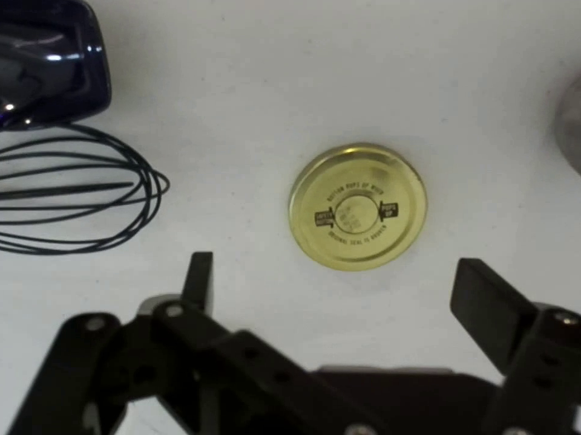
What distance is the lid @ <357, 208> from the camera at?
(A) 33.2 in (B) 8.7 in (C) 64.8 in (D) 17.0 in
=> B
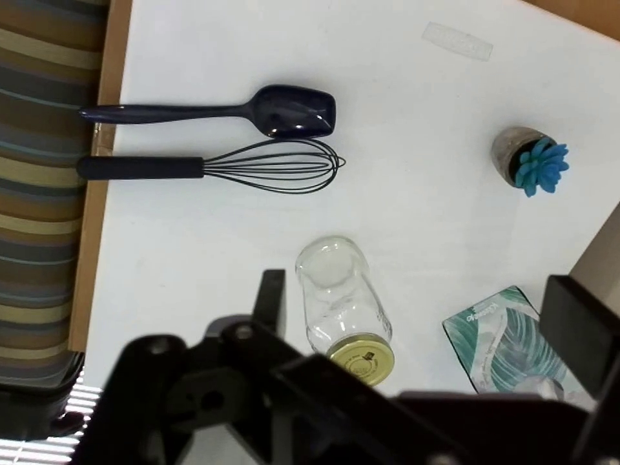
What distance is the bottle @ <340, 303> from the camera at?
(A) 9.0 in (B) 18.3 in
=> B
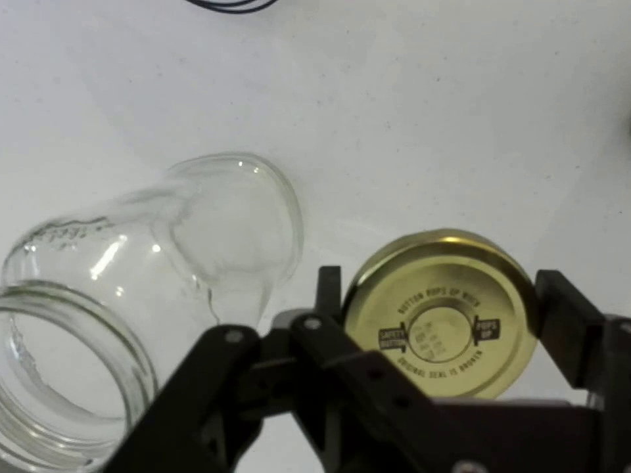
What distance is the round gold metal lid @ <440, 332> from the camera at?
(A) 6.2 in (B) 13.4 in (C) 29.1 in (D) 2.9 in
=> A
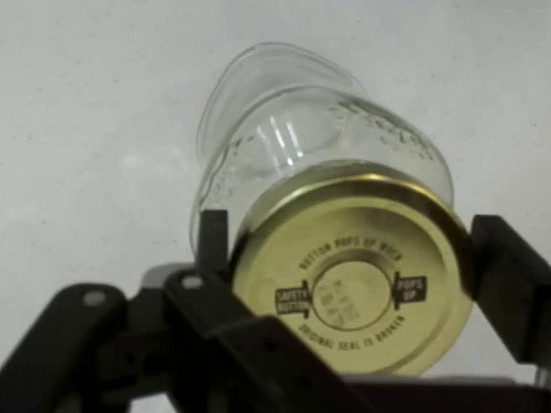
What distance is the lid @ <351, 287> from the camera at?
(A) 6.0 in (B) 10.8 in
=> A
